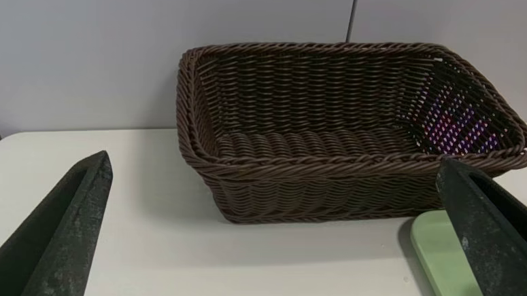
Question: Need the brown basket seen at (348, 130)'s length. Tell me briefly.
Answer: Approximately 0.293 m.

